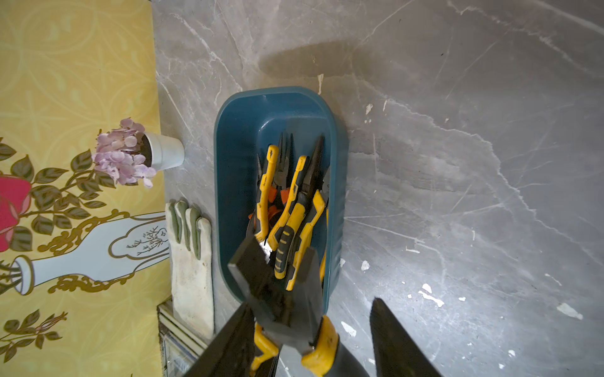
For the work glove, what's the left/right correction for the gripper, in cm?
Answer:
left 23.7 centimeters
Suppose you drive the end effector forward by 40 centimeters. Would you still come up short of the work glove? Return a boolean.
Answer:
false
